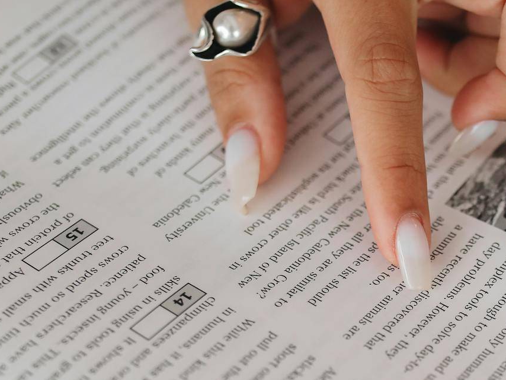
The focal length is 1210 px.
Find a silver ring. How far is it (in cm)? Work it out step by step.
Pixel: (231, 29)
Edges: (191, 52), (268, 8)
Apparent size = √((268 − 191)² + (52 − 8)²) = 89 px
Physical size ≈ 1.9 cm
Distance = focal length × physical size ÷ apparent size = 1210 × 1.9 ÷ 89 = 25.8 cm
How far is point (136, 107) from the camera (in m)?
0.259
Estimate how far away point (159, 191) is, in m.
0.245
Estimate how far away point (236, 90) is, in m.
0.252
